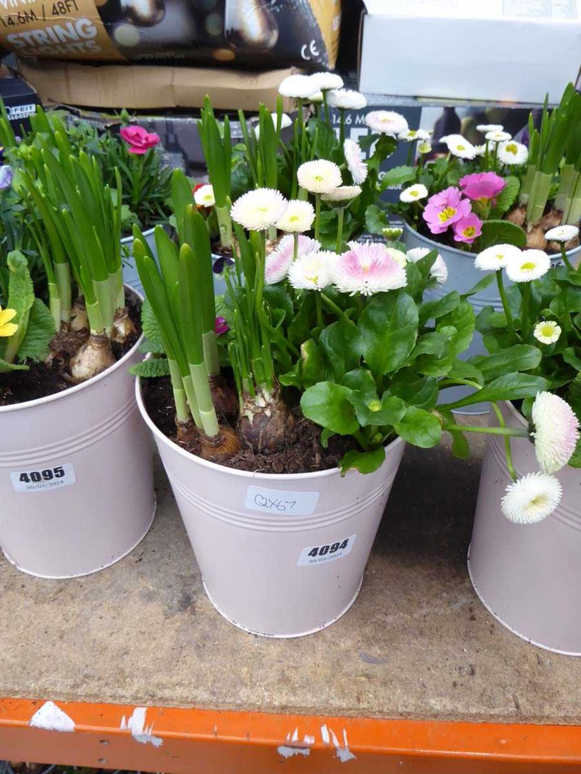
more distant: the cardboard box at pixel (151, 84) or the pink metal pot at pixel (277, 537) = cardboard box
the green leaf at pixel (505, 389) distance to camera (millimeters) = 507
